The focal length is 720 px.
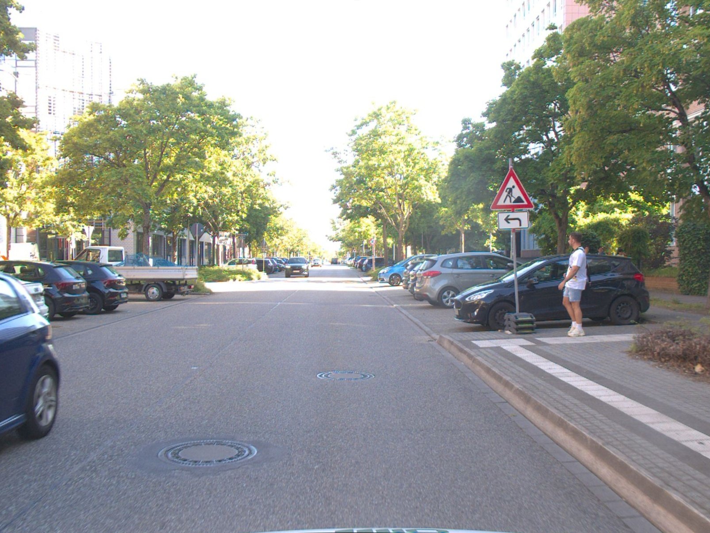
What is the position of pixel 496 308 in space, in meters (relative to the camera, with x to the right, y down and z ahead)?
(2.86, 0.80, 14.47)

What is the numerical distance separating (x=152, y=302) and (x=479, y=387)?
18.8 metres

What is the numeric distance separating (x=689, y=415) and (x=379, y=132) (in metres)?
45.2

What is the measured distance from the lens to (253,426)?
676cm

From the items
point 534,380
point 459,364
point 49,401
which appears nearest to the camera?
point 49,401

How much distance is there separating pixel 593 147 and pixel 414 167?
32358mm

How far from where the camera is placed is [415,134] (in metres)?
54.4

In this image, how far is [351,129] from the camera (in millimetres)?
50793

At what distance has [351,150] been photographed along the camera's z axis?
50334mm

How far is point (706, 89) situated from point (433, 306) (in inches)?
363

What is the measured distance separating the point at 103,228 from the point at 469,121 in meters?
41.2

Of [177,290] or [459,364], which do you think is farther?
[177,290]

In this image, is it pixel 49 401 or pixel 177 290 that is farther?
pixel 177 290

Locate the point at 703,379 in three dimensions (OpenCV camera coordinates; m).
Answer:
(3.76, 1.16, 7.74)

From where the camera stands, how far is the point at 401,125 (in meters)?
52.1

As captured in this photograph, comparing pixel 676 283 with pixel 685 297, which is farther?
pixel 676 283

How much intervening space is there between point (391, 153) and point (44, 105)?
28892 millimetres

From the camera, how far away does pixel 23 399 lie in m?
5.69

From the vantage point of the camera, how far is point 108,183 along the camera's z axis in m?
33.0

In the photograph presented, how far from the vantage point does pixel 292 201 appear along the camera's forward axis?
57852 millimetres

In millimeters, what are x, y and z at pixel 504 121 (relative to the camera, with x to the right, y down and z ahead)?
(5644, -5203, 27044)

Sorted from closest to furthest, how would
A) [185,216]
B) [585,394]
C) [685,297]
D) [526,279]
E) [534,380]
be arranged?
[585,394], [534,380], [526,279], [685,297], [185,216]

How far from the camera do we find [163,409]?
23.9ft
